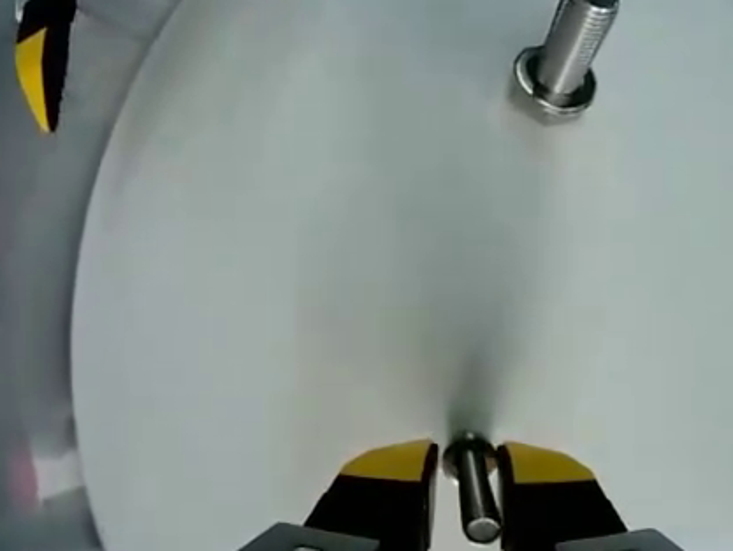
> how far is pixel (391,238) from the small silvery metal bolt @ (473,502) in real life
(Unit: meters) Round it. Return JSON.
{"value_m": 0.10}
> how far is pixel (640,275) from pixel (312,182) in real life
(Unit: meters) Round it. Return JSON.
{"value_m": 0.14}
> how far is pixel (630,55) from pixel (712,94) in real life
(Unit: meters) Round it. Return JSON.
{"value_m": 0.06}
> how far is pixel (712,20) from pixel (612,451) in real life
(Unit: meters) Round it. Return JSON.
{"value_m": 0.29}
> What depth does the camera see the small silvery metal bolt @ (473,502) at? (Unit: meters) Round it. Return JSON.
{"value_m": 0.08}
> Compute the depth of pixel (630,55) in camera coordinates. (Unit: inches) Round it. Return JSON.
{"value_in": 5}
